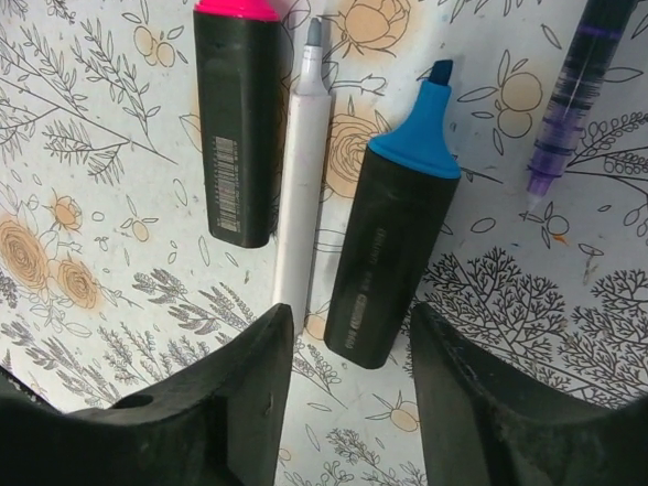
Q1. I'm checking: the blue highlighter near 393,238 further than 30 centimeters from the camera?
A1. No.

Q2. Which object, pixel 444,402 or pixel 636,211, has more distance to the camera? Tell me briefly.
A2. Ranking pixel 444,402 and pixel 636,211 by depth, the farther comes out as pixel 636,211.

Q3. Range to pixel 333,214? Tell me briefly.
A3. The camera sees pixel 333,214 at a depth of 16 centimeters.

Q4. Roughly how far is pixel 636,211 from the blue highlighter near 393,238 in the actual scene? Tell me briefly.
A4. The straight-line distance between pixel 636,211 and the blue highlighter near 393,238 is 6 centimeters.

